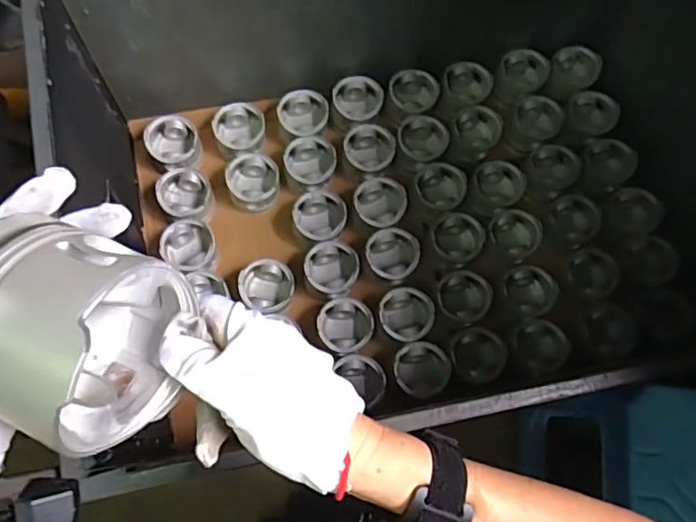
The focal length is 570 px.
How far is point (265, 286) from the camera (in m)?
1.069
